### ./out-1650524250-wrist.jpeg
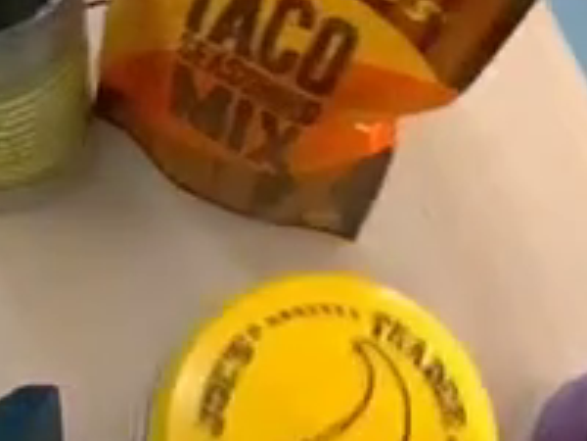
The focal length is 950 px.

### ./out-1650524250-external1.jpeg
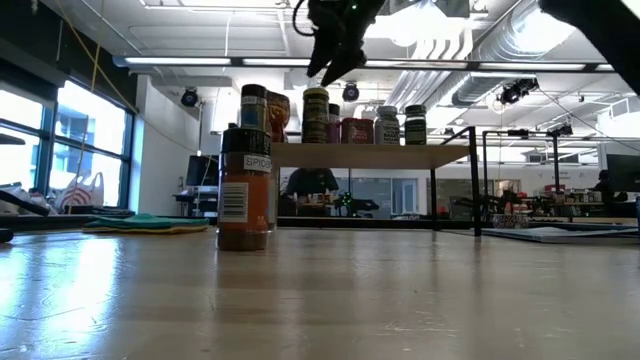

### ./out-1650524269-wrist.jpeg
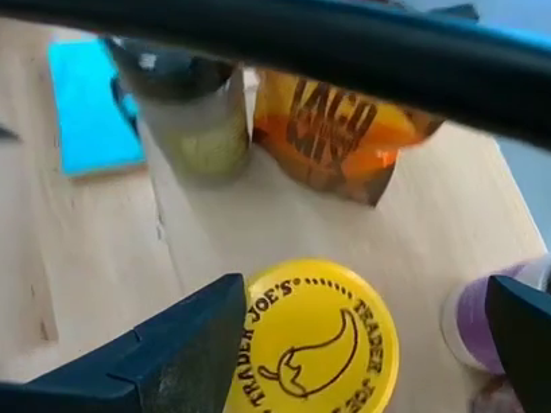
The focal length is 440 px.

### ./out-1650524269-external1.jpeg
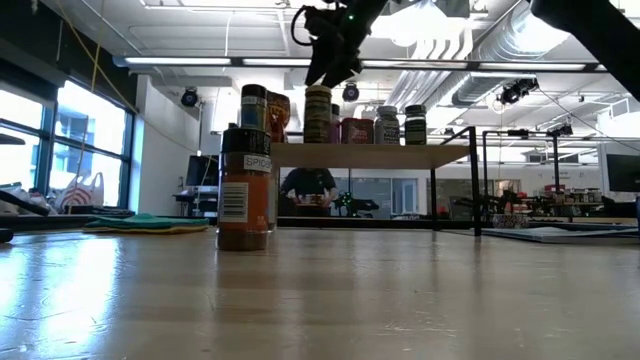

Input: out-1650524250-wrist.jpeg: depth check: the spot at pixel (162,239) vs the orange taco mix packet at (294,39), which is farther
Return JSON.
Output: {"result": "spot at pixel (162,239)"}
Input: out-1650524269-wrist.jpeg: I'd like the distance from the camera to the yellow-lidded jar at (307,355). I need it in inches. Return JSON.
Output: {"result_in": 4.4}
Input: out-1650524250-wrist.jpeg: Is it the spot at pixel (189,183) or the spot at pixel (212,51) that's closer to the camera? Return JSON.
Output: {"result": "spot at pixel (212,51)"}
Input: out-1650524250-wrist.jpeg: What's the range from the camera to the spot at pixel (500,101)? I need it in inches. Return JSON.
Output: {"result_in": 10.8}
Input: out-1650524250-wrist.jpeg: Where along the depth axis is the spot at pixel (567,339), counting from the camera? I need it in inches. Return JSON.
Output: {"result_in": 9.9}
